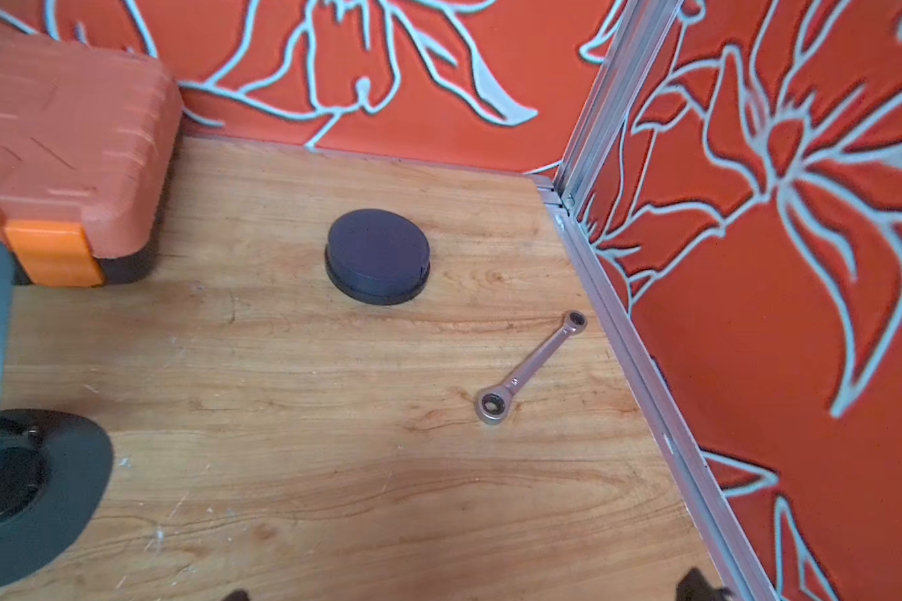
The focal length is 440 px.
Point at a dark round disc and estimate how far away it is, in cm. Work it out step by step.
Position in the image: (379, 246)
Opposite edges: (326, 247), (429, 267)
Apparent size = sqrt((429 - 326)^2 + (267 - 247)^2) = 105 px
Real size ≈ 7.8 cm
Distance = focal length * real size / apparent size = 440 * 7.8 / 105 = 32.7 cm
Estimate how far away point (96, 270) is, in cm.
26.9
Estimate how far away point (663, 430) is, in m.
0.37
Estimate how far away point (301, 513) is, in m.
0.24
